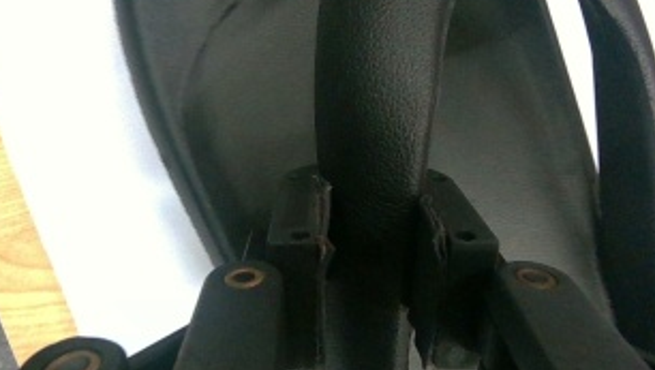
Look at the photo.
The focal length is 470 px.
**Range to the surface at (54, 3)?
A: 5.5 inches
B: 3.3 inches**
A

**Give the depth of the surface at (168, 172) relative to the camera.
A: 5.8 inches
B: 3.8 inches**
A

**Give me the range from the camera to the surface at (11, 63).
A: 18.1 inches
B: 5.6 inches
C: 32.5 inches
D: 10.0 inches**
B

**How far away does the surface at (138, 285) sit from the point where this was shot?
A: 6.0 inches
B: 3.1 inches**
A

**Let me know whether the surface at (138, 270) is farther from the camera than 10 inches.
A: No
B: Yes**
A

